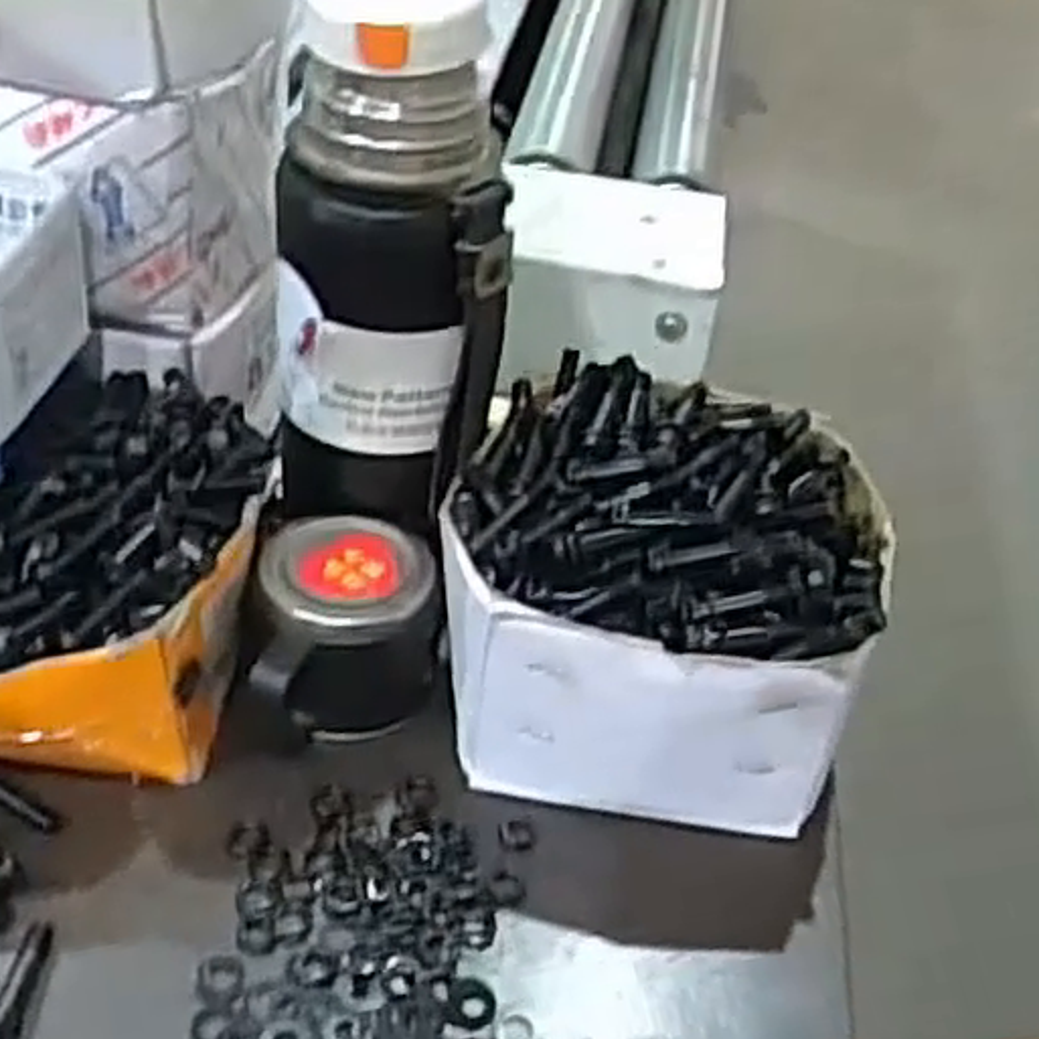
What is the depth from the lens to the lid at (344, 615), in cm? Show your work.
Edges: (341, 515), (341, 740)
Real size across the view ≈ 8.0 cm
Size in the image = 740 − 515 = 225 px
Focal length ≈ 1390 px
Distance = focal length × real size ÷ size in the image = 1390 × 8.0 ÷ 225 = 49.4 cm
